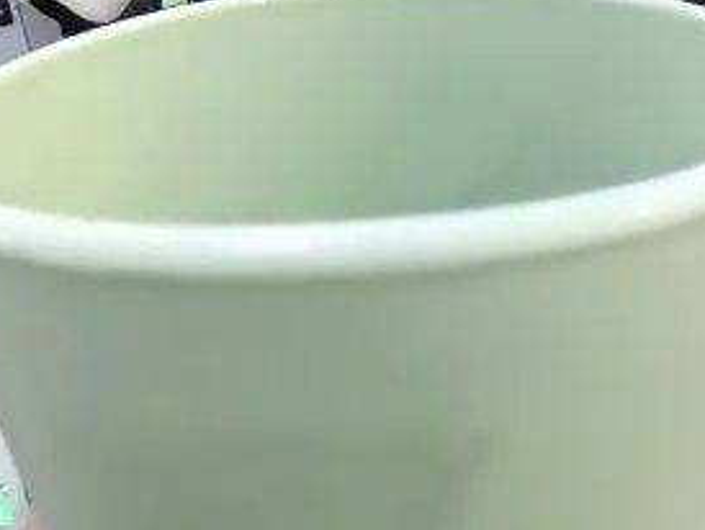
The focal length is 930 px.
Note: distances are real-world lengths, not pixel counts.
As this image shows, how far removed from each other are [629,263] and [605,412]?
1.0 cm

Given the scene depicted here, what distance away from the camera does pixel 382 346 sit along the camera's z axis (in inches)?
2.04

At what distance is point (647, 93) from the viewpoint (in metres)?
0.100

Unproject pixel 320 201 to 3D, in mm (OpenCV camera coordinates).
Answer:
(-4, -8, 121)

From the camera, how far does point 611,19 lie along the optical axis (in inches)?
4.01

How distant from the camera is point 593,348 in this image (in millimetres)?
54

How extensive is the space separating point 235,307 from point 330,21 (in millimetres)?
71

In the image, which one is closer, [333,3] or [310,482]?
[310,482]

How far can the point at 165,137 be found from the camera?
0.361 feet

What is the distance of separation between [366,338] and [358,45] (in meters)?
0.071

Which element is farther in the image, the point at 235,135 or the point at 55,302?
the point at 235,135

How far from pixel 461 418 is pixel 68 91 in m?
0.065

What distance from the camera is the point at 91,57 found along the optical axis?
3.98 inches

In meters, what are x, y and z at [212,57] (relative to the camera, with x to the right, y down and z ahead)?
(-0.017, -0.025, 0.111)

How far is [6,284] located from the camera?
57 millimetres

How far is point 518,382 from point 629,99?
0.059 metres

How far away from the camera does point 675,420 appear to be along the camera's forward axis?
0.196 ft

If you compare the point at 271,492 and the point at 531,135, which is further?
the point at 531,135

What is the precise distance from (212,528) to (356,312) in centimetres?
2.1

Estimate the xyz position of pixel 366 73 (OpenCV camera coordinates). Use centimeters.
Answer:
(0.2, -2.4, 11.6)

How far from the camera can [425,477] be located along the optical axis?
0.057 m
